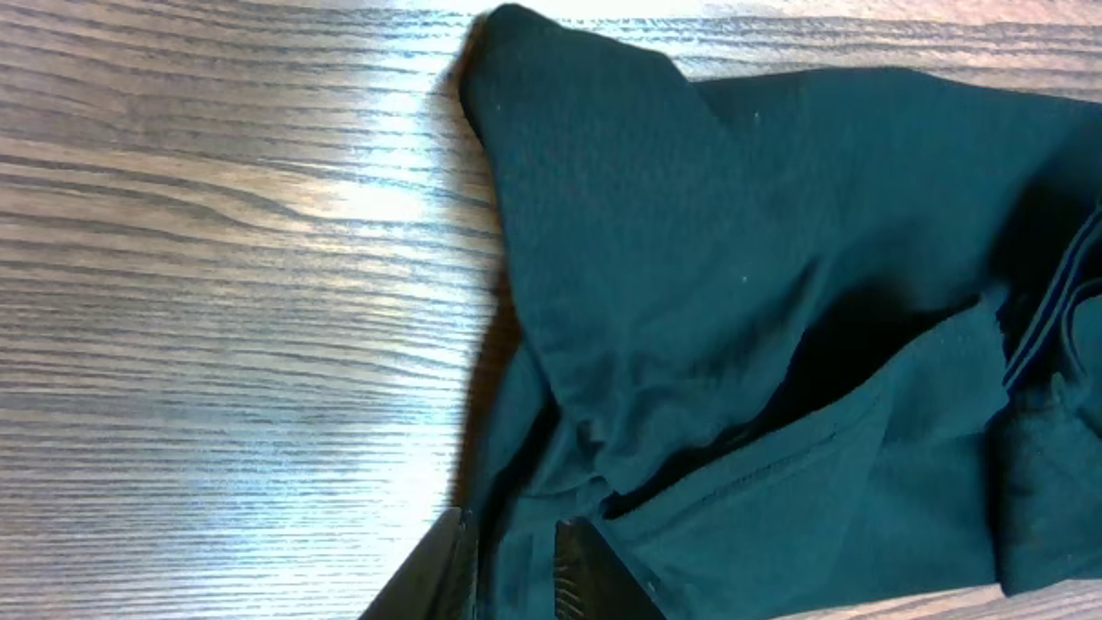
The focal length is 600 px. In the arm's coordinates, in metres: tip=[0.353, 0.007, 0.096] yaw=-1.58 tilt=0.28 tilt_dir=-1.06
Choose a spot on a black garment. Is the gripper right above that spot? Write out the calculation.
Black garment: pixel (800, 398)
Where the gripper would land: (438, 335)
Offset right in the picture ≈ 0.131 m
Offset up in the picture ≈ -0.031 m
Picture right, in the arm's axes = (cos(yaw), sin(yaw)) = (cos(-1.58), sin(-1.58)) = (-0.009, -1.000)
Picture up, in the arm's axes = (-sin(yaw), cos(yaw)) = (1.000, -0.009)
Move = offset right × picture right + offset up × picture up = 0.131 × (-0.009, -1.000) + (-0.031) × (1.000, -0.009) = (-0.032, -0.131) m
Target = tip + move = (0.353, 0.007) + (-0.032, -0.131) = (0.321, -0.124) m
Distance to move = √((-0.032)² + (-0.131)²) = 0.135 m
Lined up (within 0.02 m)? 0.135 ≥ 0.02, so no
